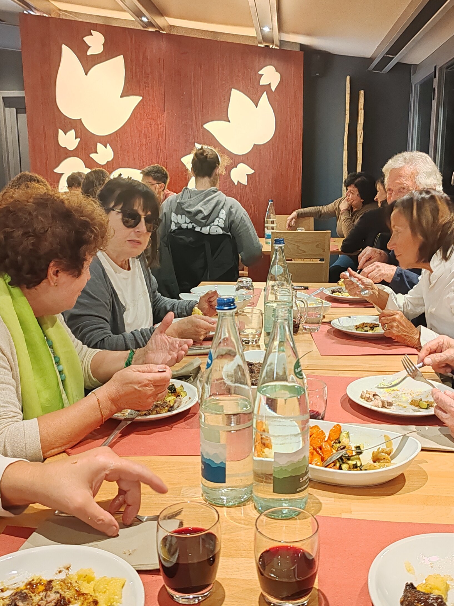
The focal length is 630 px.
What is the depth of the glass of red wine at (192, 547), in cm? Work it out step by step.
Opposite edges: (188, 501), (188, 604)
Actual span ≈ 12.4 cm
Span in the image = 604 - 501 = 103 px
Depth = focal length * actual span / span in the image = 630 * 12.4 / 103 = 75.8 cm
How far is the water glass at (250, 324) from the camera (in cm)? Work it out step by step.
Opposite edges: (250, 307), (250, 345)
Actual span ≈ 11.6 cm
Span in the image = 345 - 307 = 38 px
Depth = focal length * actual span / span in the image = 630 * 11.6 / 38 = 192.3 cm
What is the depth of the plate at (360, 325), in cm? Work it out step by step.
Opposite edges: (332, 326), (381, 326)
Actual span ≈ 15.6 cm
Span in the image = 381 - 332 = 49 px
Depth = focal length * actual span / span in the image = 630 * 15.6 / 49 = 200.6 cm
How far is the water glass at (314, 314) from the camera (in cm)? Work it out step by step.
Opposite edges: (314, 297), (310, 332)
Actual span ≈ 11.5 cm
Span in the image = sqrt((314 - 310)^2 + (332 - 297)^2) = 35 px
Depth = focal length * actual span / span in the image = 630 * 11.5 / 35 = 207.0 cm
